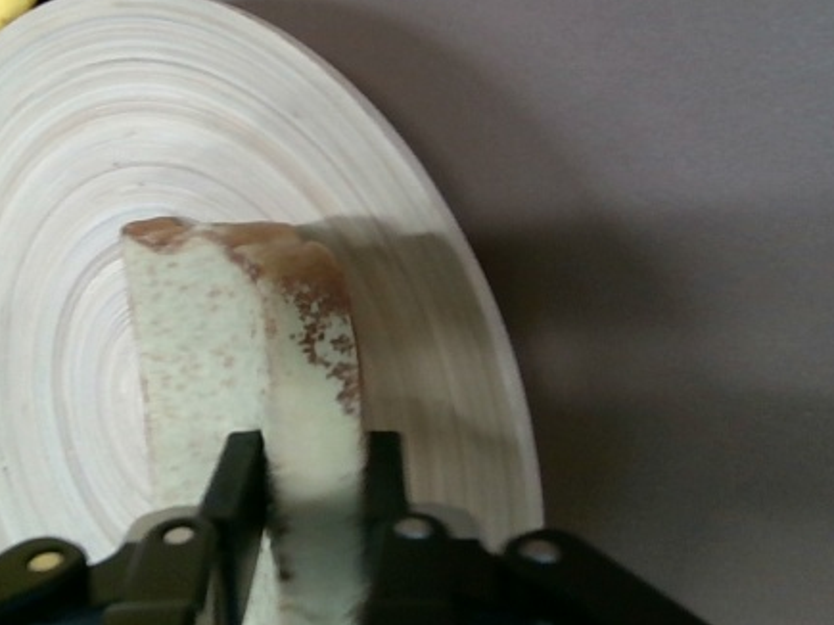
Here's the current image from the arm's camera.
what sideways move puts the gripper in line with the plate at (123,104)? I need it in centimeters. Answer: 7.0 centimeters to the left
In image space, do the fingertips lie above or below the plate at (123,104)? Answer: below
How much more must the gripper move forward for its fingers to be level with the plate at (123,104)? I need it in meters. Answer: 0.103 meters
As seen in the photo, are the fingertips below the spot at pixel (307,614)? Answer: no
